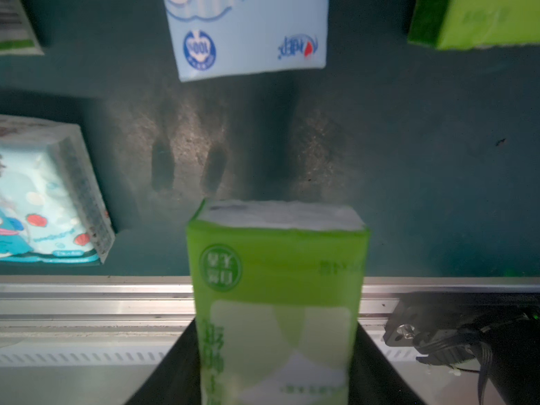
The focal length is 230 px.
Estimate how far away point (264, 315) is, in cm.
6.3
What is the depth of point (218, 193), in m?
0.14
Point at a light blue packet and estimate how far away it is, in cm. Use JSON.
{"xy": [229, 36], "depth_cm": 8.1}
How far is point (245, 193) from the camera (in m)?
0.14
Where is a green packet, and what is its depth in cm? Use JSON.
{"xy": [278, 256], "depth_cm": 5.9}
